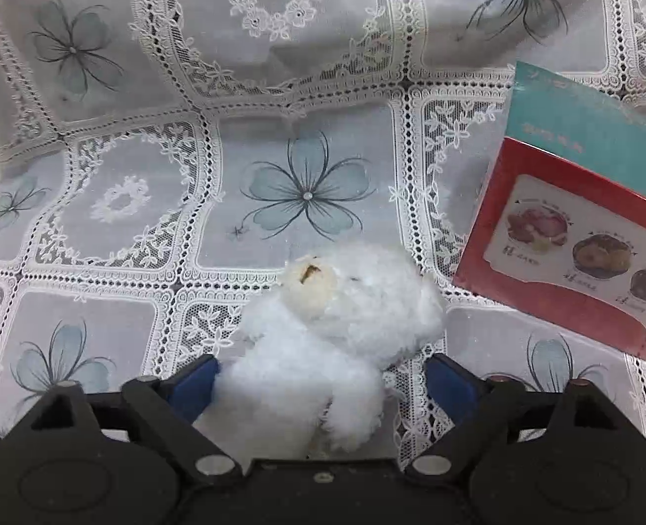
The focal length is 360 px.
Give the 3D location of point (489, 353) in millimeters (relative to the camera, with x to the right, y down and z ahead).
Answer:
(66, 36, 134)

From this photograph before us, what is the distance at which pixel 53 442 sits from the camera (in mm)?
50

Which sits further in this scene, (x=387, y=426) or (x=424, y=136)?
(x=424, y=136)

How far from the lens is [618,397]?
0.113 meters

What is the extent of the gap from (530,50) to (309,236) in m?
0.139

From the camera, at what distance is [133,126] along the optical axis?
179mm

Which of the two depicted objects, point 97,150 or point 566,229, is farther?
point 97,150

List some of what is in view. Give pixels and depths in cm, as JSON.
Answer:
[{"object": "white plush bear", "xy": [332, 330], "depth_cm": 11.0}]

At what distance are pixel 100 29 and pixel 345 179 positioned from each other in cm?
14.5

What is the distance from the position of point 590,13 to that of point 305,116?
15.2 centimetres

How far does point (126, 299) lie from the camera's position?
0.156 metres

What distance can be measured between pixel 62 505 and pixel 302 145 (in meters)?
0.179

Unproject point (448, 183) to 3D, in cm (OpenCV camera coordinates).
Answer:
(6.3, -4.0, 17.6)

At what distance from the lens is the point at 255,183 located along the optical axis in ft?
0.617

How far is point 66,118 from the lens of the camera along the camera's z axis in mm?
169

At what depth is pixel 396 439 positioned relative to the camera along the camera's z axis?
0.390 ft

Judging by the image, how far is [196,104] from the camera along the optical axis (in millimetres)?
163
